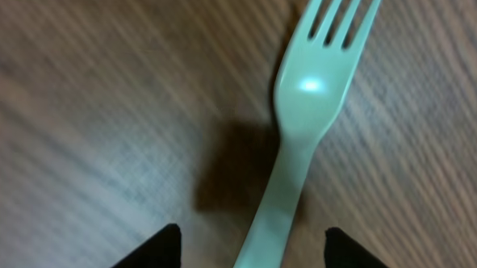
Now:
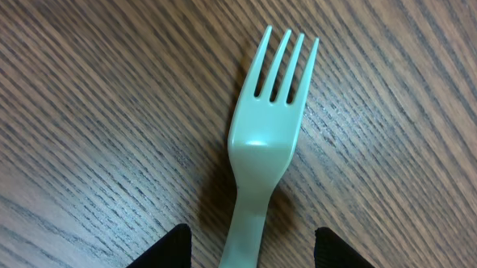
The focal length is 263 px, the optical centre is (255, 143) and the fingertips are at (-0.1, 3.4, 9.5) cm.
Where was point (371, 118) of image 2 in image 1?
[429, 74]
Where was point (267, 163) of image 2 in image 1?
[315, 110]
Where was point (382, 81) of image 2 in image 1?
[448, 32]
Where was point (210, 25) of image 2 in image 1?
out of view
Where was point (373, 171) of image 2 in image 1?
[423, 133]
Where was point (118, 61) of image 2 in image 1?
out of view
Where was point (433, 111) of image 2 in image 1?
out of view
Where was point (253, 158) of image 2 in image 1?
[300, 104]
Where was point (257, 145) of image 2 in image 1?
[306, 91]
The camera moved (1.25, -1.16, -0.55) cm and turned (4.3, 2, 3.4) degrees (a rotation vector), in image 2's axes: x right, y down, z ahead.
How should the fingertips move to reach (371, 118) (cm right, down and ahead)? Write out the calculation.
In image 1: (429, 74)
Lens distortion: small
With the camera's turn undone = (429, 74) rotated by (-4.3, -2, -3.4) degrees = (410, 86)
Disparity in x = 410 - 371 = 39 px
Pixels from centre = 410 - 255 = 155 px
Depth = (focal length × move right - pixels from centre × move ahead) / disparity = (263 × 1.25 - 155 × (-0.55)) / 39 = (328.75 - (-85.25)) / 39 = 414 / 39 = 10.6 cm
Right of the camera = (x - centre x) × depth / focal length = (371 - 255) × 10.6 / 263 = 4.7 cm
Down from the camera = (y - centre y) × depth / focal length = (118 - 143) × 10.6 / 263 = -1.0 cm
From the fingertips = (right, down, depth) - fingertips = (4.7, -1.0, 10.6) - (-0.1, 3.4, 9.5) = (4.8, -4.4, 1.1) cm
If I closed now, would that point be between the fingertips? no
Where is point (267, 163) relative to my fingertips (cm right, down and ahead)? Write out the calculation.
In image 1: (315, 110)
Lens distortion: small
With the camera's turn undone = (315, 110) rotated by (-4.3, -2, -3.4) degrees = (304, 127)
Disparity in x = 304 - 267 = 37 px
Pixels from centre = 304 - 255 = 49 px
Depth = (focal length × move right - pixels from centre × move ahead) / disparity = (263 × 1.25 - 49 × (-0.55)) / 37 = (328.75 - (-26.95)) / 37 = 355.7 / 37 = 9.6 cm
Right of the camera = (x - centre x) × depth / focal length = (267 - 255) × 9.6 / 263 = 0.4 cm
Down from the camera = (y - centre y) × depth / focal length = (163 - 143) × 9.6 / 263 = 0.7 cm
From the fingertips = (right, down, depth) - fingertips = (0.4, 0.7, 9.6) - (-0.1, 3.4, 9.5) = (0.5, -2.7, 0.1) cm
If I closed now, would that point be between the fingertips? no
